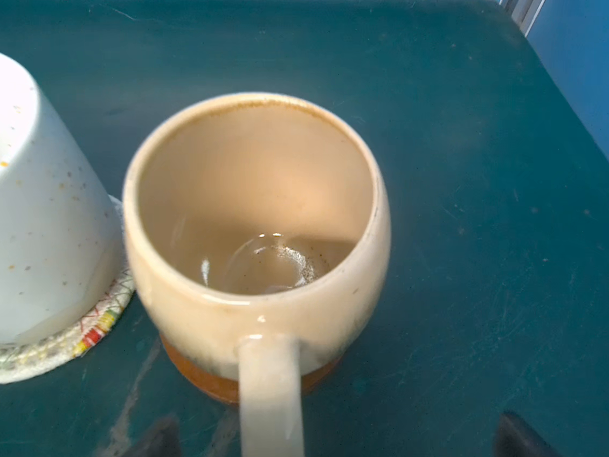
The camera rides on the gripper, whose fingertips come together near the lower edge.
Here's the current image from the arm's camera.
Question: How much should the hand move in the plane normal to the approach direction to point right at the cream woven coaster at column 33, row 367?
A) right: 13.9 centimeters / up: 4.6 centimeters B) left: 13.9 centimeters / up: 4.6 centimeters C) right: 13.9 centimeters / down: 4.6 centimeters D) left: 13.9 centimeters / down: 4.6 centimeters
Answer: D

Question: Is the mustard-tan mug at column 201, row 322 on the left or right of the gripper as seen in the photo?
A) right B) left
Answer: B

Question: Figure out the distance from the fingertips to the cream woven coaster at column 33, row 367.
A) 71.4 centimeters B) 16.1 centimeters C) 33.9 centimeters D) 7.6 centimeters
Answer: B

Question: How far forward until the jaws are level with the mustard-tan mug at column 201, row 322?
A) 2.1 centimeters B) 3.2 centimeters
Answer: A

